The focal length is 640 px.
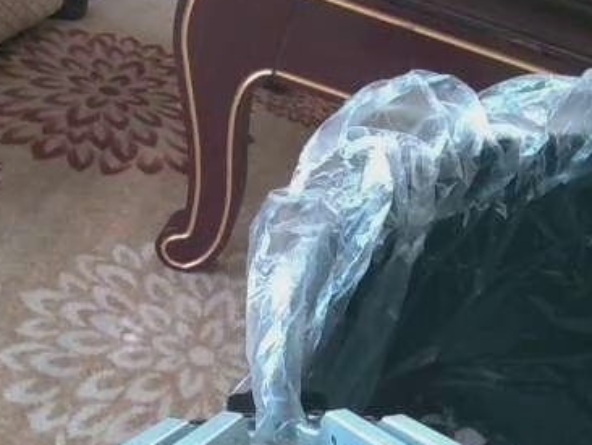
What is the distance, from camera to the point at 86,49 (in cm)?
133.4

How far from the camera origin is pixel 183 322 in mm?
794

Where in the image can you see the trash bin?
(557,395)

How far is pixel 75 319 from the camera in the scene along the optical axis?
744 mm

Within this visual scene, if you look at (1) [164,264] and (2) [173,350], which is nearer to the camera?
(2) [173,350]

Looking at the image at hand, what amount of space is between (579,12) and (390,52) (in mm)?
172

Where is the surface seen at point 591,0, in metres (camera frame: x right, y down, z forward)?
(0.260, -0.196, 0.600)

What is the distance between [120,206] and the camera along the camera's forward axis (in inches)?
37.29

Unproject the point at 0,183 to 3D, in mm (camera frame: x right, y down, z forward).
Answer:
(-433, -58, 903)

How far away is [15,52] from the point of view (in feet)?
4.01

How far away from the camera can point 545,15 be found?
2.050ft

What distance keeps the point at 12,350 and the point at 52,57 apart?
764mm

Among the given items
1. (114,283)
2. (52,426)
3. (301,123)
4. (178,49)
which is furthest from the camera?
(301,123)

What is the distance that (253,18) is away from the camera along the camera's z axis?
68.0 cm

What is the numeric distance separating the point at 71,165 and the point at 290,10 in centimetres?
49.0

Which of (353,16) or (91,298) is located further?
(91,298)

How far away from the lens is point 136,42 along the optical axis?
143.4cm

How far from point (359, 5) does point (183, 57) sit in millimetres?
202
